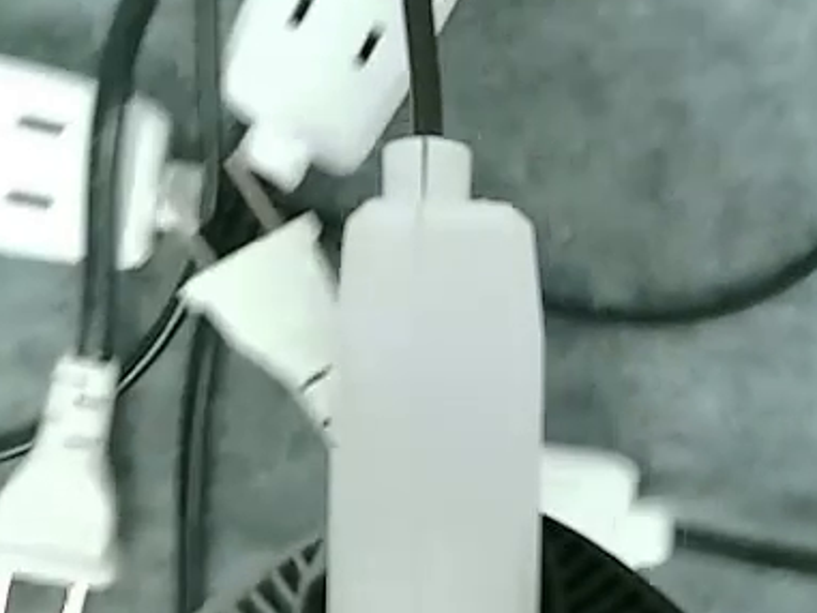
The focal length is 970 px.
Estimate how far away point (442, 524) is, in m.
0.102
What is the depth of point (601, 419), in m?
0.191
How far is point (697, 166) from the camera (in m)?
0.190
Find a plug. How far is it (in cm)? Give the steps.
Location: (52, 524)
Edge pixels: (6, 486), (114, 538)
Size in pixels = √((114 − 6)² + (538 − 486)²) = 120 px
Physical size ≈ 2.0 cm
Depth = focal length × physical size ÷ size in pixels = 970 × 2.0 ÷ 120 = 16.2 cm
